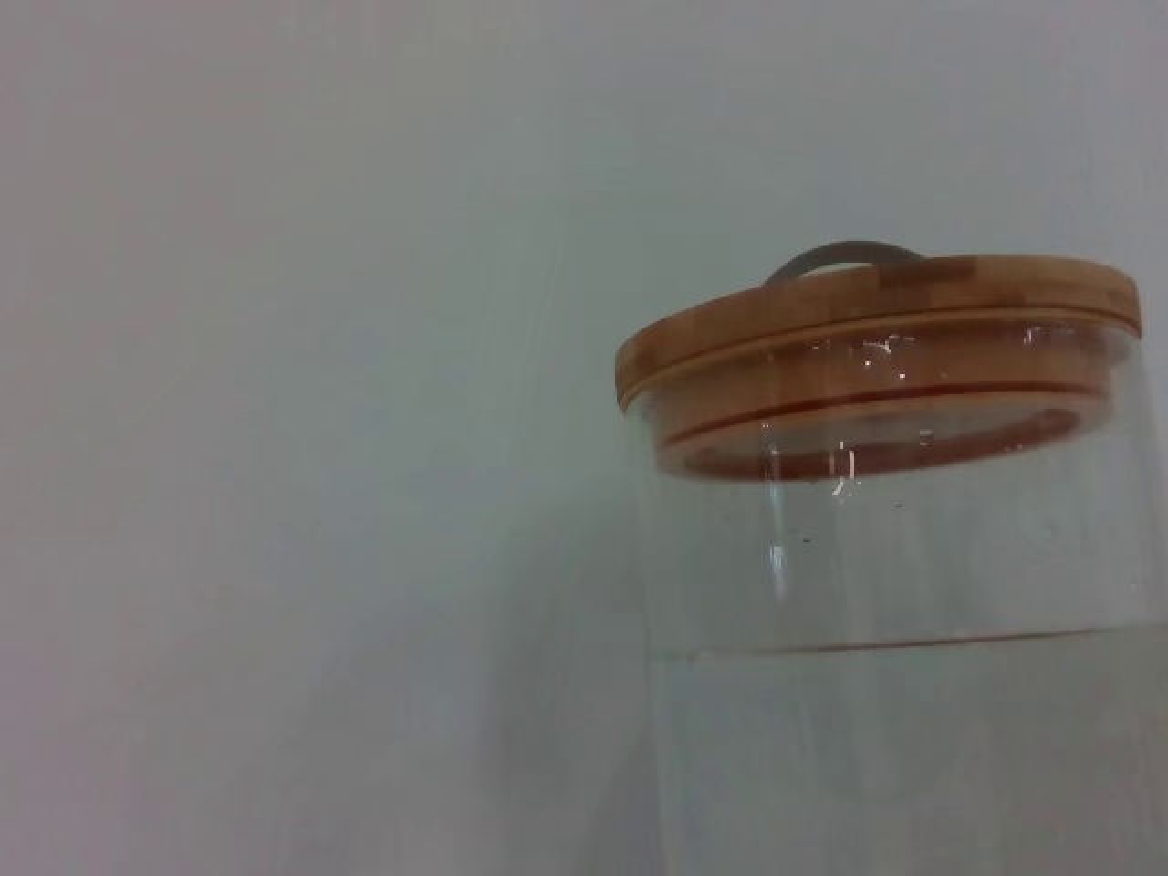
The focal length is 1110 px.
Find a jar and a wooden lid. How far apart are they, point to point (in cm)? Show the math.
Jar: at (898, 482), depth ≈ 30.6 cm
Wooden lid: at (959, 287), depth ≈ 26.5 cm
Gap across the image ≈ 4.8 cm
Depth gap = 30.6 - 26.5 = 4.1 cm
Distance = √(gap across the image² + depth gap²) = √(4.8² + 4.1²) = 6.3 cm
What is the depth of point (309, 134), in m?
0.457
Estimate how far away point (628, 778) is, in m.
0.406
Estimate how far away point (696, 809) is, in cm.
32.1
